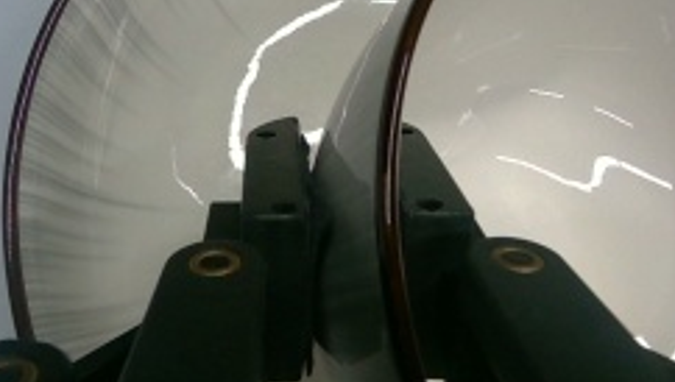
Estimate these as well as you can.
Prompt: Could you estimate how far the bowl seen at (617, 124) is from the camera (cm)? Roughly is fine. Number only.
Response: 13

Prompt: From this vantage point, how far off is the spot at (26, 26) (cm)? Roughly is fine. Number only.
Response: 13

Prompt: What distance separates the spot at (313, 118) from the bowl seen at (617, 124) (cm)? Roughly is fine. Number only.
Response: 6

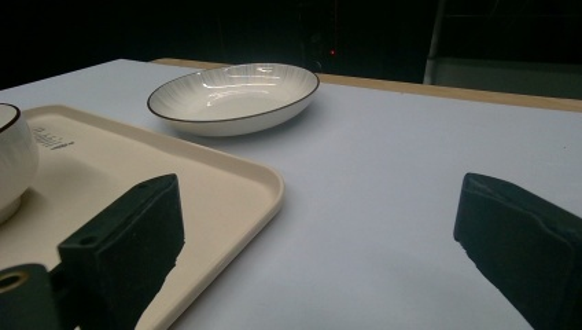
Prompt: Could you estimate how far the plate seen at (234, 96) is from the camera (cm)? Roughly is fine. Number only.
Response: 37

Prompt: From this vantage point, how far off is the spot at (273, 197) (cm)? Roughly is fine. Number only.
Response: 20

Prompt: What distance separates the plate seen at (234, 96) from the spot at (519, 114) (cm)? Roughly is fine. Number only.
Response: 31

